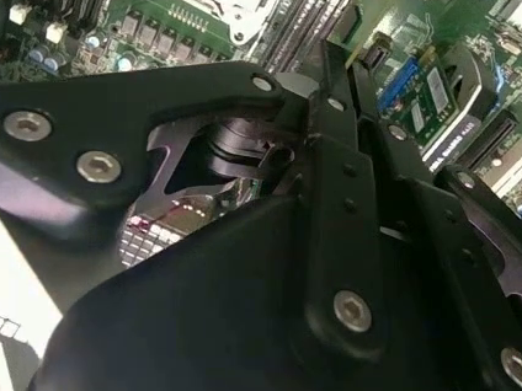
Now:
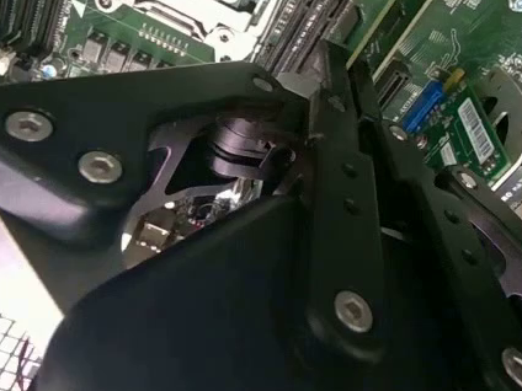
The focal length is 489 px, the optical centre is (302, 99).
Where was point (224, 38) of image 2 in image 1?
[238, 17]
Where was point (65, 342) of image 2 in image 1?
on the gripper
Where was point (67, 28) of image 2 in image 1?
[109, 7]
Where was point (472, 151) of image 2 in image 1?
[433, 106]
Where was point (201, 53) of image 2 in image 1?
[218, 30]
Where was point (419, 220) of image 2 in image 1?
on the gripper
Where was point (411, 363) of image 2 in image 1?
on the gripper
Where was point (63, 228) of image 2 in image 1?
on the gripper
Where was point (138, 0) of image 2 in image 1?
out of view
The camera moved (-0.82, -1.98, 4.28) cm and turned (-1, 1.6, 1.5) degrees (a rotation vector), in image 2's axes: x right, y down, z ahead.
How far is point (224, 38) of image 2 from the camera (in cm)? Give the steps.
Same point in image 1: (238, 17)
Lens distortion: small
Without the rotation = (238, 17) rotated by (1, -1.6, -1.5) degrees = (222, 10)
Shift in y = 10 - 38 = -28 px
Pixels from centre = 10 - 99 = -89 px
Depth = (focal length * move down - pixels from centre * move ahead) / shift = (489 * (-1.98) - (-89) * 4.28) / (-28) = (-968.22 - (-380.92)) / (-28) = -587.3 / (-28) = 21.0 cm
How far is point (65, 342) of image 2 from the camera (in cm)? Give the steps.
Same point in image 1: it moves with the camera, so can't triangulate
Depth by eye ~ 5.2 cm
